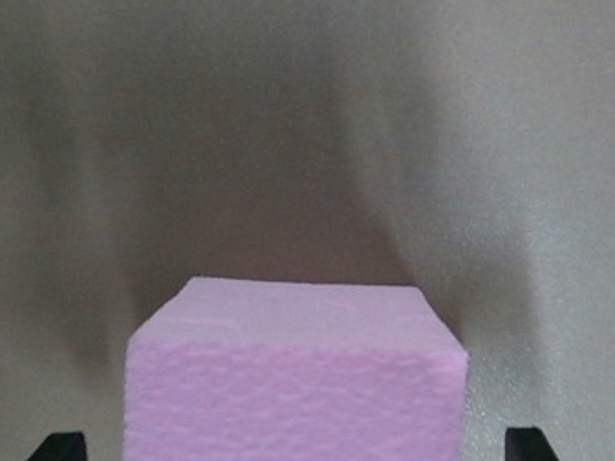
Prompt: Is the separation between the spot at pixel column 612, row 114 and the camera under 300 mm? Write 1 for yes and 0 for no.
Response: 1

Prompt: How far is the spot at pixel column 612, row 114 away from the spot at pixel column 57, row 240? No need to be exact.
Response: ~147 mm

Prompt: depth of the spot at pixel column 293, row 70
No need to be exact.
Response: ~179 mm

